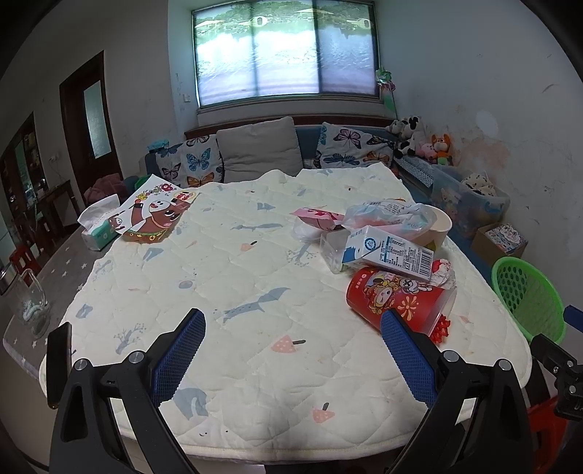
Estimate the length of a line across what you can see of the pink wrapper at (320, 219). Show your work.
True size: about 7.7 cm
Endpoints: (292, 213), (339, 223)
Size in the image = sqrt((339 - 292)^2 + (223 - 213)^2) = 48 px
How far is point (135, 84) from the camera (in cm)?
127.7
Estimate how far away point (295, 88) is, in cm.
202.0
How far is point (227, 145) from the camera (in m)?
1.54
